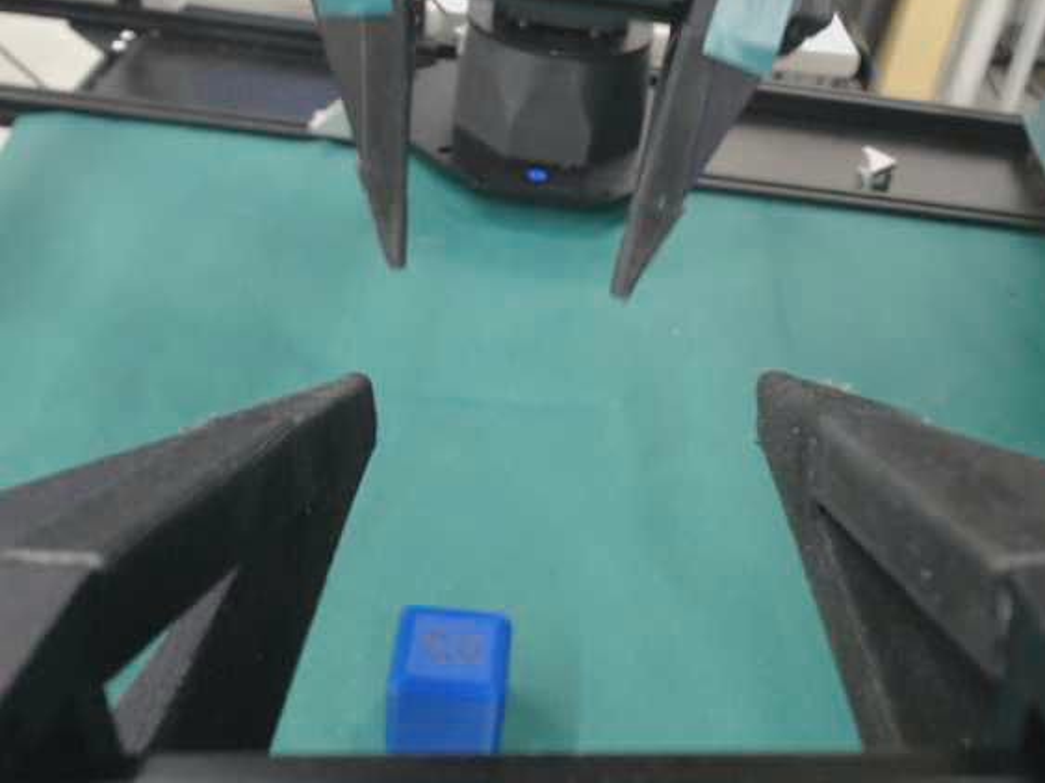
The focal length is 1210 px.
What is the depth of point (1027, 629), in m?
0.084
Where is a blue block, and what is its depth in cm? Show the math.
Position in the image: (451, 661)
Edge pixels: (390, 677), (505, 689)
Apparent size = sqrt((505 - 390)^2 + (689 - 677)^2) = 116 px
Real size: about 3.7 cm
Distance = focal length * real size / apparent size = 1210 * 3.7 / 116 = 38.6 cm
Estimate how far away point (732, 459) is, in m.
0.573
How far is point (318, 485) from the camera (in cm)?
13.5
